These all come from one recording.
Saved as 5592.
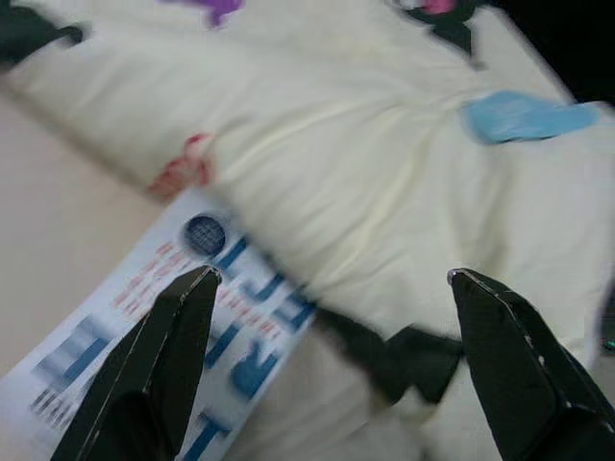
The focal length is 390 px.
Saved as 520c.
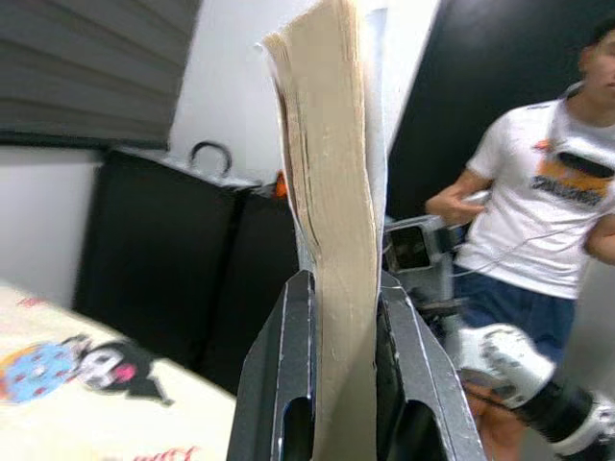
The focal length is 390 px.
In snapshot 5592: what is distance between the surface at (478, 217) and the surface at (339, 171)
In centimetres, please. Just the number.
10.1
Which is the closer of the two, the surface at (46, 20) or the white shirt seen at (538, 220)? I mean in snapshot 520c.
surface at (46, 20)
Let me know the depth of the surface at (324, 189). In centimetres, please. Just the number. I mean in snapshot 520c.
9.7
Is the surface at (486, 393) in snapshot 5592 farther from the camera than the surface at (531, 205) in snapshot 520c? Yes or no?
No.
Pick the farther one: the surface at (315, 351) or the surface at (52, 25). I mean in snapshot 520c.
surface at (52, 25)
